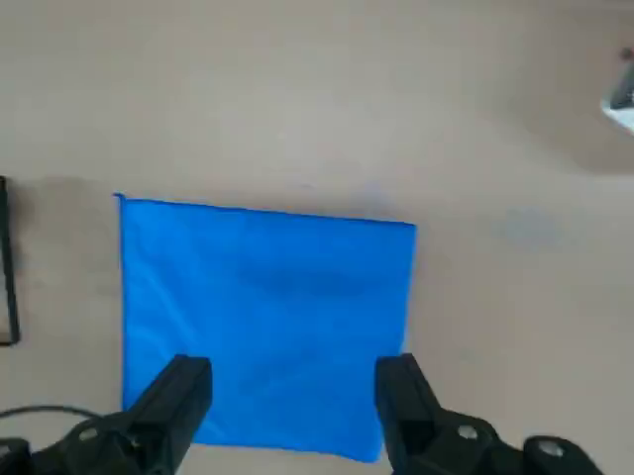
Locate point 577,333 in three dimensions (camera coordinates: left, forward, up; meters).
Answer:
(-0.368, 0.544, -0.133)

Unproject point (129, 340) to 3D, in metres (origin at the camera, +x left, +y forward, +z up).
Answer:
(0.259, 0.516, -0.135)

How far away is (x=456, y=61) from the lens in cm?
46.9

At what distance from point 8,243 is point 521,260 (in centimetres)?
67.7

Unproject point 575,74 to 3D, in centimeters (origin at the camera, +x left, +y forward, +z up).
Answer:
(-32.0, 47.7, 21.0)

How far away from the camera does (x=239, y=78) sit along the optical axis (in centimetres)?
46.5

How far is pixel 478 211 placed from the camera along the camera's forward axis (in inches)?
19.94

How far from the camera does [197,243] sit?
1.630 ft

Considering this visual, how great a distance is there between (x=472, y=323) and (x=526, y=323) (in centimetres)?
7.9

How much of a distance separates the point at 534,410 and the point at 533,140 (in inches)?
15.42

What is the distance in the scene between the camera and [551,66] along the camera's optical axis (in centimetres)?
47.4

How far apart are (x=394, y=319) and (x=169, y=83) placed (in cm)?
41.7

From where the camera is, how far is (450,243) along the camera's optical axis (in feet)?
1.684

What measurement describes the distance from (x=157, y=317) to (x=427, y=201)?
39.2 cm

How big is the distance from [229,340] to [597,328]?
1.712 ft

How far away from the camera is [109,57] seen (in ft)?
1.494

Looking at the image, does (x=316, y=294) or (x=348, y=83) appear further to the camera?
(x=316, y=294)

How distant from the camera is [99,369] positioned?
0.529m

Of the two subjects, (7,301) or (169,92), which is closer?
(169,92)

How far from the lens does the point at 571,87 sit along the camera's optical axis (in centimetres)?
48.0

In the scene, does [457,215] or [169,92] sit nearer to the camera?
[169,92]
